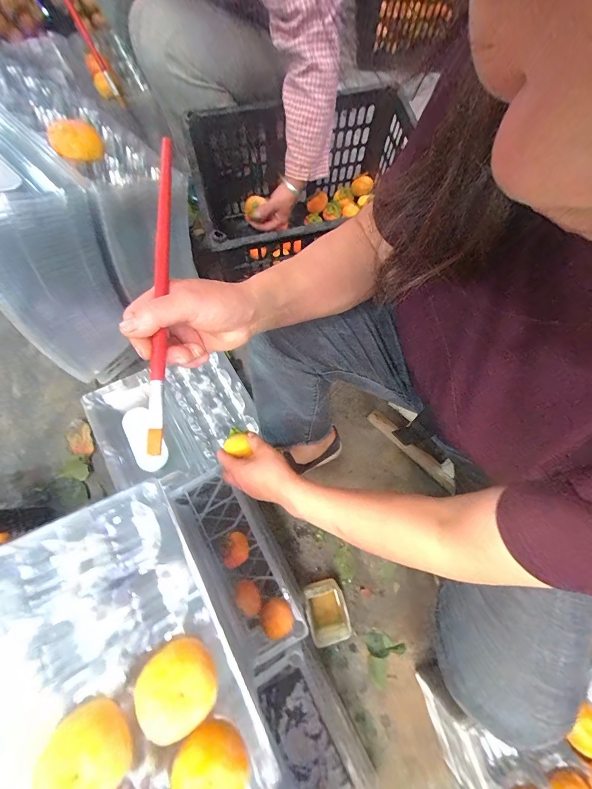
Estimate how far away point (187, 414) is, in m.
0.620
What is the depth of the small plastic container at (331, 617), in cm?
63.8
